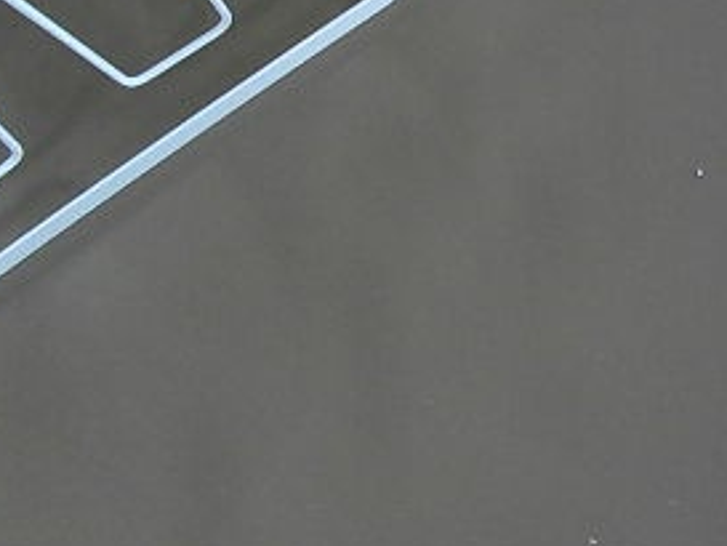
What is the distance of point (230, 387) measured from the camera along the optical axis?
0.437 m

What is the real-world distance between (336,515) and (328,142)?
0.129 m

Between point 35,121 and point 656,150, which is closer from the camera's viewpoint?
point 656,150

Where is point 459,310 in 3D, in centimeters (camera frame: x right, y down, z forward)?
(3.3, 1.3, 43.1)

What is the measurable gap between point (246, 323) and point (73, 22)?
0.426ft

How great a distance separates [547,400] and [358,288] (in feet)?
0.249

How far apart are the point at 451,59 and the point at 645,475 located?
162 mm

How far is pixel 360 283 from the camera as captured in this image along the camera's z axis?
0.437 m

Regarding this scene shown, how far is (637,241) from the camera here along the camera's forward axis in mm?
427

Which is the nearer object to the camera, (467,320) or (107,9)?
(467,320)

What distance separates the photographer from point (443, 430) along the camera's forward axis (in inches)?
16.76

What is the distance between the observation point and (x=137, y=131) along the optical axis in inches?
17.92

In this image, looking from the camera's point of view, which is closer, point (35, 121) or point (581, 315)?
point (581, 315)

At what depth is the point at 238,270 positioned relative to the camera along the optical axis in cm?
44.3

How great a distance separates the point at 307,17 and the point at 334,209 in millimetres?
73

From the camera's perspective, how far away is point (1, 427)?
44.4cm

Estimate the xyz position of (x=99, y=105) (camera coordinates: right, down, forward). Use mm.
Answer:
(-94, -61, 458)

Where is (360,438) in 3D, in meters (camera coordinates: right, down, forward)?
(0.000, 0.055, 0.429)

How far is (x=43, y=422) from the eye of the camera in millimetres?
443

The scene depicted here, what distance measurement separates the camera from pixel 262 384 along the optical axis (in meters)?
0.435

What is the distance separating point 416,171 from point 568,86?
2.48 inches
